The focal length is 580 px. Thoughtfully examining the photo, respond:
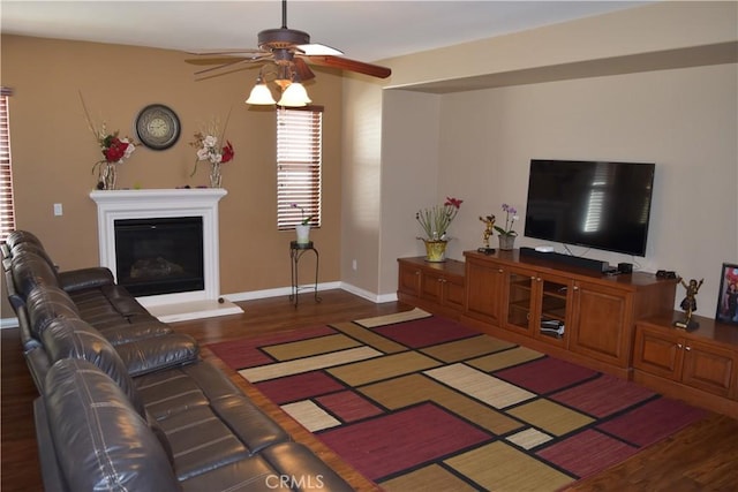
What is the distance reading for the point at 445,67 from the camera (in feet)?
17.6

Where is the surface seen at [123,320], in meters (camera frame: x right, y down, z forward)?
(-1.70, 0.52, 4.05)

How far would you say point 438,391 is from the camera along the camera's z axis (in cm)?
420

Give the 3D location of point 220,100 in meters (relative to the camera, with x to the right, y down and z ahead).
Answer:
(-1.61, -1.58, 6.34)

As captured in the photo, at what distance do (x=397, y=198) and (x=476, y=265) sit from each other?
58.0 inches

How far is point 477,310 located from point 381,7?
2999 mm

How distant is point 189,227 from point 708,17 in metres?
4.99

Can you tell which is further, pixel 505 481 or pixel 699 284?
pixel 699 284

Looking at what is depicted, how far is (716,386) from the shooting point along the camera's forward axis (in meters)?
3.88

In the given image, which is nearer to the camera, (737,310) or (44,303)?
(44,303)

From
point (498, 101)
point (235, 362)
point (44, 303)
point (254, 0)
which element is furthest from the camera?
point (498, 101)

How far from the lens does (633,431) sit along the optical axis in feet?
12.0

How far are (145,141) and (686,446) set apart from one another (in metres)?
5.37

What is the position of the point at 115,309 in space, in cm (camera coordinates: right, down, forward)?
(-191, 48, 440)

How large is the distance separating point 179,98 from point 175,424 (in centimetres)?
441

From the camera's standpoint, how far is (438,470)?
10.4 feet

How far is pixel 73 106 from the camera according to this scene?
5.61 m

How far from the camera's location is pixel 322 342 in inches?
206

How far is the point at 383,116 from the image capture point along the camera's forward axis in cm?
642

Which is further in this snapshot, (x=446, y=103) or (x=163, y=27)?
(x=446, y=103)

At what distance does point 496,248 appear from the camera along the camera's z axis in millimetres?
6090

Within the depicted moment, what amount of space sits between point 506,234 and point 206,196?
10.3 ft

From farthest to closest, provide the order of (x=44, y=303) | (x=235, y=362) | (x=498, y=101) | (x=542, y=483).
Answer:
(x=498, y=101)
(x=235, y=362)
(x=542, y=483)
(x=44, y=303)
